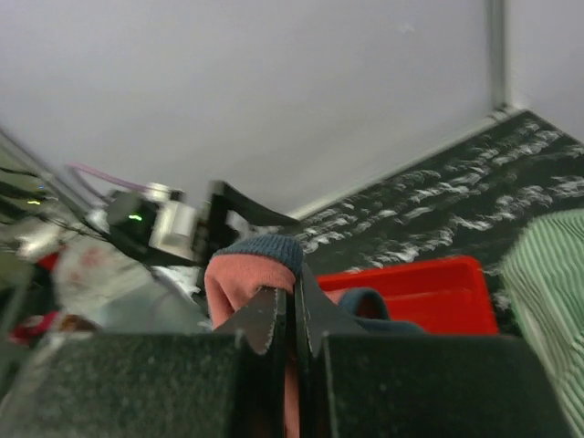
dist the spot at pixel (526,335) to the spot at pixel (328,141) (m) = 0.570
3D dist the spot at pixel (517,164) to the spot at pixel (426,245) (m) = 0.267
nearest pick (the spot at pixel (426,245), the spot at pixel (328,141)) = spot at pixel (426,245)
